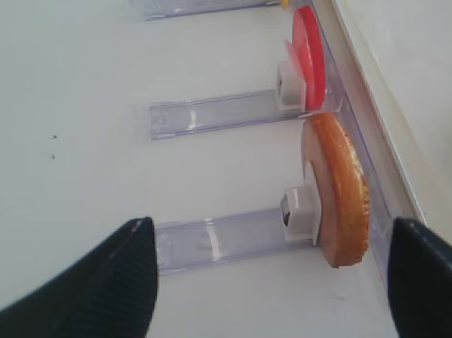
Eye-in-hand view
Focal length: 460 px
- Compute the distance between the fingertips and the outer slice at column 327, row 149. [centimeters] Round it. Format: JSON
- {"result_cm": 15}
